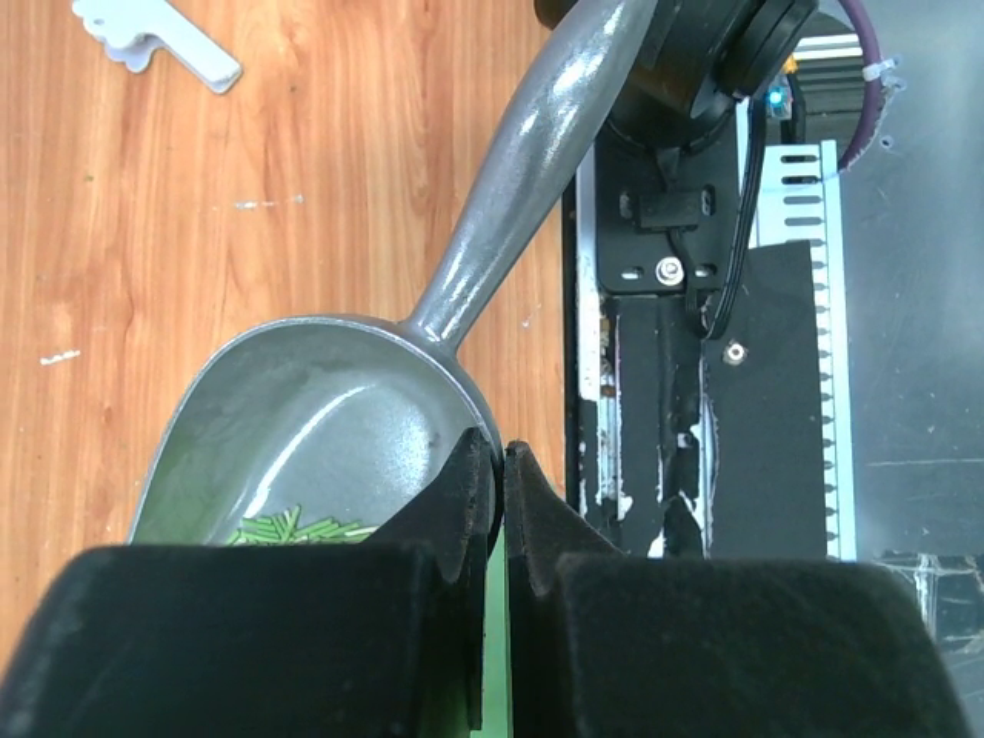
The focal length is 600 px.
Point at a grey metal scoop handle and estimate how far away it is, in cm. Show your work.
Location: (558, 108)
Edges: (493, 144), (566, 183)
Size in pixels = √((566 - 493)² + (183 - 144)²) = 83 px
Physical size ≈ 1.7 cm
Depth = focal length × physical size / size in pixels = 600 × 1.7 / 83 = 12.3 cm
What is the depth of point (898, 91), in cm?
29.1
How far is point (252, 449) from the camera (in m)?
0.160
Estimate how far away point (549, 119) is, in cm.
11.9
